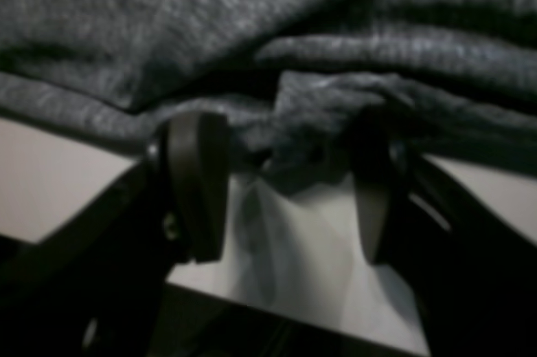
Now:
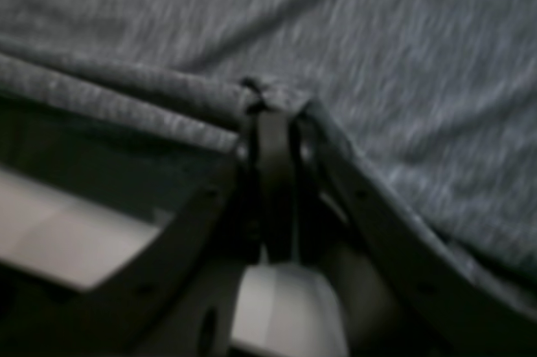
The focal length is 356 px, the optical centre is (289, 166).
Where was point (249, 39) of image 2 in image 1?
out of view
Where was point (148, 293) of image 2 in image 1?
on the gripper
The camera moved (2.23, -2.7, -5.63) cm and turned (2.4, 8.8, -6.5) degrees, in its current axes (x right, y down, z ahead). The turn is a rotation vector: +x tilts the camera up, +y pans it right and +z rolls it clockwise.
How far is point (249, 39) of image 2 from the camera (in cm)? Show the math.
In image 1: out of view, so can't triangulate
Depth by eye ≈ 18.8 cm
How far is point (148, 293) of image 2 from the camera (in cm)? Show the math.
In image 1: it moves with the camera, so can't triangulate
Depth by eye ≈ 5.5 cm
